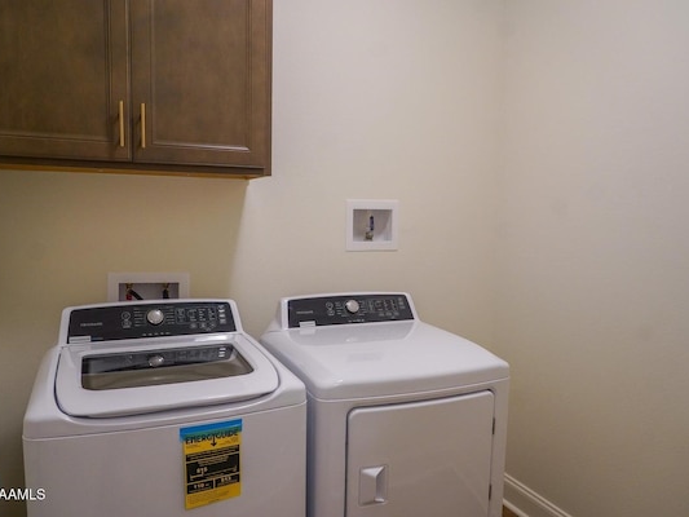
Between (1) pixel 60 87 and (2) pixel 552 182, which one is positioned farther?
(2) pixel 552 182

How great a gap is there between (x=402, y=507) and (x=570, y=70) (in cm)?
170

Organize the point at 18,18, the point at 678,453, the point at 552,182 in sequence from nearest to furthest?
1. the point at 18,18
2. the point at 678,453
3. the point at 552,182

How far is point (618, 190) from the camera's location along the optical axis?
1.84 meters

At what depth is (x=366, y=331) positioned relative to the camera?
6.05ft

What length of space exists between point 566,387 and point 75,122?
1950 millimetres

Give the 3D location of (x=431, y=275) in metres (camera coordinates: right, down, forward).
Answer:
(0.38, 0.08, 2.30)

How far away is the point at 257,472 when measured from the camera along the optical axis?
123cm

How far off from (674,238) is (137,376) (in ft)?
5.52

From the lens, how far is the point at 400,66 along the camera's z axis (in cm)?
215

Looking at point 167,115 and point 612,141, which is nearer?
point 167,115

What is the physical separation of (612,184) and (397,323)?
93 cm

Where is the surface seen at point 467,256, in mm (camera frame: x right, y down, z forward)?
(562, -9, 2368)

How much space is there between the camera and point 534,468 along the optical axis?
7.36ft

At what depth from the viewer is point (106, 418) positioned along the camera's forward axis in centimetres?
110

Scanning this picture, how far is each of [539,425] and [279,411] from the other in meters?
1.42

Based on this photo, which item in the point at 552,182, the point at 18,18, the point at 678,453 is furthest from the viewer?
the point at 552,182

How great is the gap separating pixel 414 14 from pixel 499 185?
84cm

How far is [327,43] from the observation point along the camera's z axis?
201 centimetres

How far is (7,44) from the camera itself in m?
1.32

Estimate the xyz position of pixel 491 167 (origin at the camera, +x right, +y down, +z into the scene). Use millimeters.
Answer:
(681, -421, 2390)

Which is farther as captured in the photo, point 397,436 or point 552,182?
point 552,182

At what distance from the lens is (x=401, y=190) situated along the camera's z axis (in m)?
2.20
